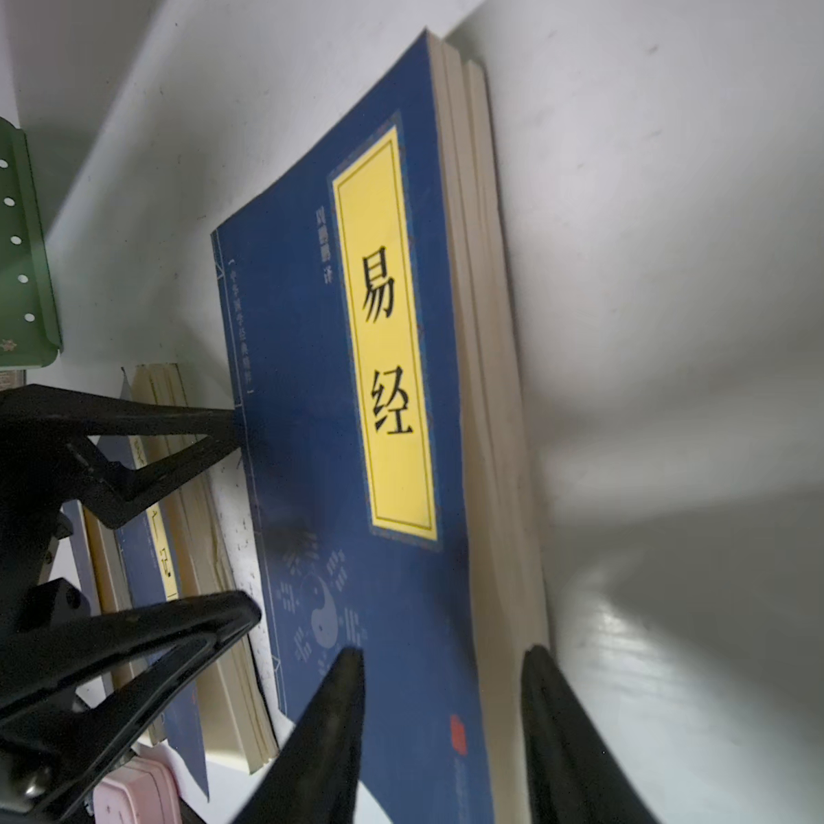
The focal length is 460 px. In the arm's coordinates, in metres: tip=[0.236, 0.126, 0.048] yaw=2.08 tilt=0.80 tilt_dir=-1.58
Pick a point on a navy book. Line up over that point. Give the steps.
Navy book: pixel (332, 255)
Where the gripper would land: (465, 648)
Offset right in the picture ~ -0.051 m
Offset up in the picture ~ 0.086 m
Picture right, in the arm's axes = (cos(yaw), sin(yaw)) = (cos(2.08), sin(2.08)) = (-0.487, 0.873)
Picture up, in the arm's axes = (-sin(yaw), cos(yaw)) = (-0.873, -0.487)
Move = offset right * picture right + offset up * picture up = -0.051 * (-0.487, 0.873) + 0.086 * (-0.873, -0.487) = (-0.050, -0.086) m
Goal = tip + move = (0.236, 0.126) + (-0.050, -0.086) = (0.186, 0.040) m
Distance to move = sqrt((-0.050)**2 + (-0.086)**2) = 0.099 m
Lined up already (within 0.02 m)? 0.099 >= 0.02, so no
